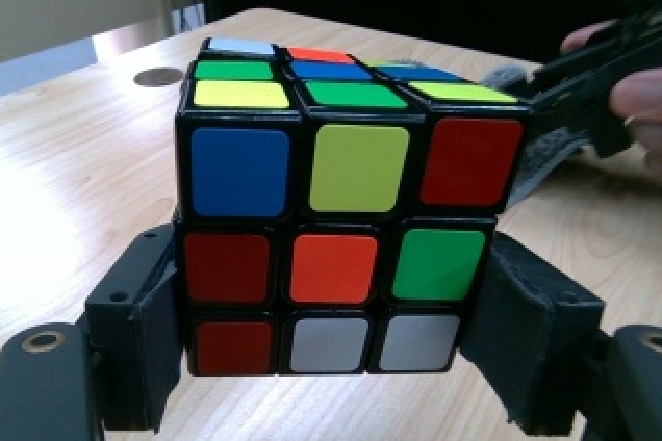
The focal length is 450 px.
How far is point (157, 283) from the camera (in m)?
0.08
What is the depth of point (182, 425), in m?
0.17
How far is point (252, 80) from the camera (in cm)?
8.7
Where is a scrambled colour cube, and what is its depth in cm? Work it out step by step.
Position in the image: (342, 206)
Edges: (180, 206), (502, 206)
Size in the image = 502 - 180 = 322 px
Real size ≈ 5.8 cm
Depth = focal length × real size / size in the image = 450 × 5.8 / 322 = 8.1 cm
